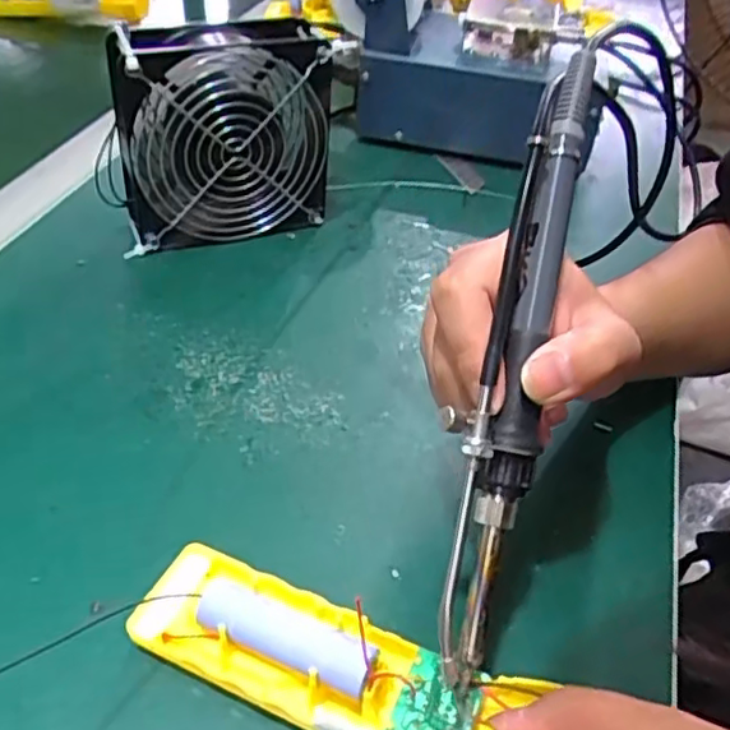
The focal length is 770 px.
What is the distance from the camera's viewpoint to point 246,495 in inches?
13.64

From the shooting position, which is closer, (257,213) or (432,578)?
(432,578)

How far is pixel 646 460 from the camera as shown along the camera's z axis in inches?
14.22

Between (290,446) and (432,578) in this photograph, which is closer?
(432,578)

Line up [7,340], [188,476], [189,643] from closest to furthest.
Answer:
1. [189,643]
2. [188,476]
3. [7,340]

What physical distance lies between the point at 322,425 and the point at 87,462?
11.0 cm

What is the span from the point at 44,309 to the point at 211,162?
12.4 centimetres

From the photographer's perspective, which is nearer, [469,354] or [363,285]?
[469,354]

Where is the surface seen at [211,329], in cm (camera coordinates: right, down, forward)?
(-8.4, -1.9, 42.0)

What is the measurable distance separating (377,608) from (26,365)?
214mm

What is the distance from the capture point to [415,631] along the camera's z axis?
0.310 metres

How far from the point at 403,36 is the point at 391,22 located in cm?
1.4

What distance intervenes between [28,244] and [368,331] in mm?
212

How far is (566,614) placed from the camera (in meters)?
0.312

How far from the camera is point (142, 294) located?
0.441 m

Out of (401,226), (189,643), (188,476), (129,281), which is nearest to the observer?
(189,643)

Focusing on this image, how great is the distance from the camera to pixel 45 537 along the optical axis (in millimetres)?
322

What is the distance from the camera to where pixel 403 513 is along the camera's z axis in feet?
1.115

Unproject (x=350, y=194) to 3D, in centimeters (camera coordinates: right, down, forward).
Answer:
(-1.0, -11.9, 53.7)

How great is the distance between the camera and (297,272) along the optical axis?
469mm

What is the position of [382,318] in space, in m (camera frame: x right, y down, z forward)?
(0.010, -0.027, 0.442)

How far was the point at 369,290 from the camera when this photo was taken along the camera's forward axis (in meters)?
0.461

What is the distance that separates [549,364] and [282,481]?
157 mm
